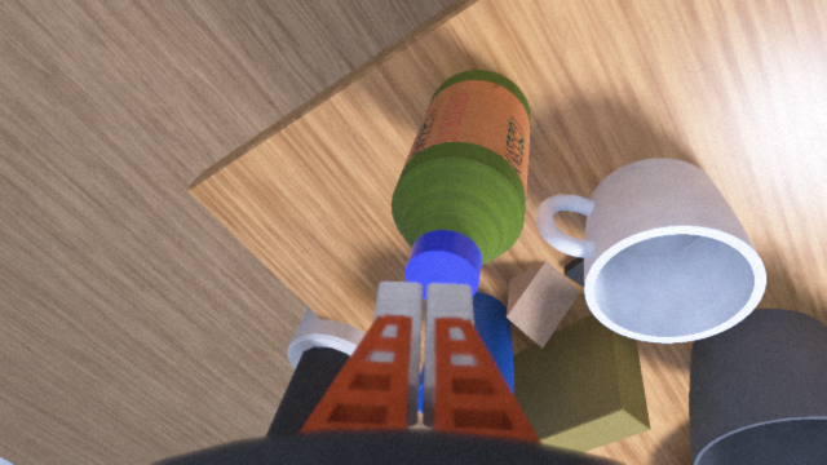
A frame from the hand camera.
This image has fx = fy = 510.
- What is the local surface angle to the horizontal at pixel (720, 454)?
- 81 deg.
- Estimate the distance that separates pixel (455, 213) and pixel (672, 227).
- 11.4 cm.
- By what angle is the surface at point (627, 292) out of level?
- 86 deg.
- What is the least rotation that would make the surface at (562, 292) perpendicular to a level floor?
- 42 deg.
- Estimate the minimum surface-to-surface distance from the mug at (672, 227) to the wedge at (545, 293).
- 4.0 cm.
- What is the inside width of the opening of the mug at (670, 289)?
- 7.7 cm.
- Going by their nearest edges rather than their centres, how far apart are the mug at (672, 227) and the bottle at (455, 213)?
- 2.3 cm.
